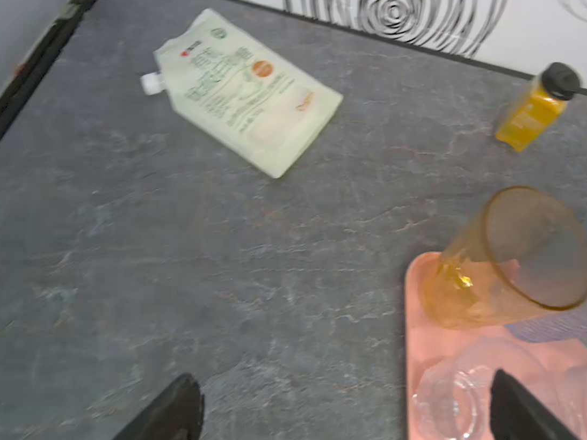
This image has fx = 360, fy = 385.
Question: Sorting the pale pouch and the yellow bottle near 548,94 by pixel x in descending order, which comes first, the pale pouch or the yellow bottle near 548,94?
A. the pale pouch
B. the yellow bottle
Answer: B. the yellow bottle

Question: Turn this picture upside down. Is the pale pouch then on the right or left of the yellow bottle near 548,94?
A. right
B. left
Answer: A. right

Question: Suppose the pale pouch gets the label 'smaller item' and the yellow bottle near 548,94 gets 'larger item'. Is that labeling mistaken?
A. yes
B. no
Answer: A. yes

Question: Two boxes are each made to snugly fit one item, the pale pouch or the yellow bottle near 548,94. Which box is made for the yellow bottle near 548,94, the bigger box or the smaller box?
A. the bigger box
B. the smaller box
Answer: B. the smaller box

